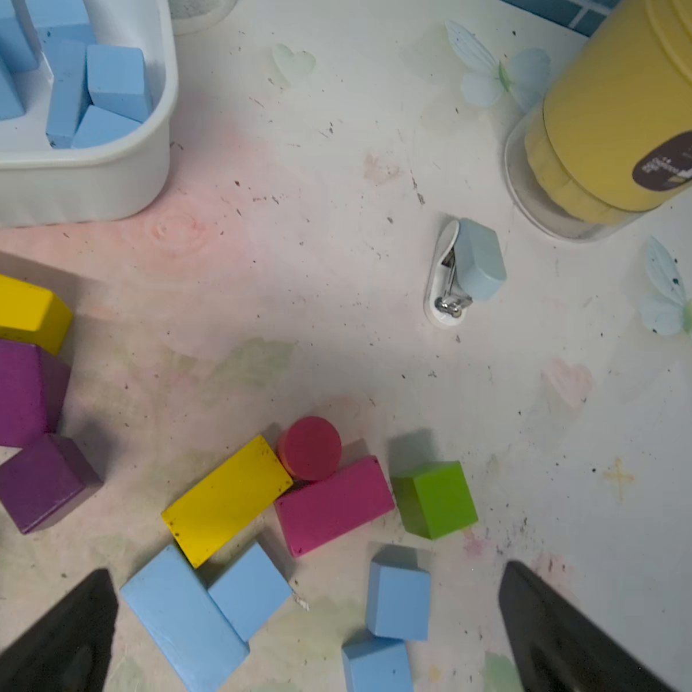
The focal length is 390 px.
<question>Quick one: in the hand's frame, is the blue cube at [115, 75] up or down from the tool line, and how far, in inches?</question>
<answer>Up by 4.9 inches.</answer>
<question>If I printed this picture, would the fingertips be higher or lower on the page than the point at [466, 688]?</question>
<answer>Higher.</answer>
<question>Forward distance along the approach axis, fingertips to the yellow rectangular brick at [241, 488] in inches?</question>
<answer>3.4 inches.</answer>
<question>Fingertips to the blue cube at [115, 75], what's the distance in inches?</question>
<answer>10.3 inches.</answer>
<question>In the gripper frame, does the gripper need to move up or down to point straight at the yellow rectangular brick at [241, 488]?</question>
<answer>Down.</answer>
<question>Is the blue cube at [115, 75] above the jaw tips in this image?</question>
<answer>Yes.</answer>
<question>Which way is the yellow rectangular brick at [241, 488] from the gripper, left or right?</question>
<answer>Left.</answer>
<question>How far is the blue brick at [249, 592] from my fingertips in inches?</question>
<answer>4.3 inches.</answer>
